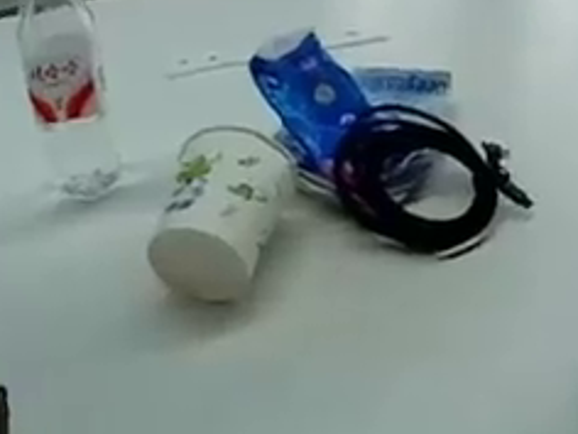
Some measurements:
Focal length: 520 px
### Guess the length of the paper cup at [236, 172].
98 mm

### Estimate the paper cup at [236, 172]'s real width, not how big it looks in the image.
52 mm

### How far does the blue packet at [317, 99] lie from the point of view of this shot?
377 mm

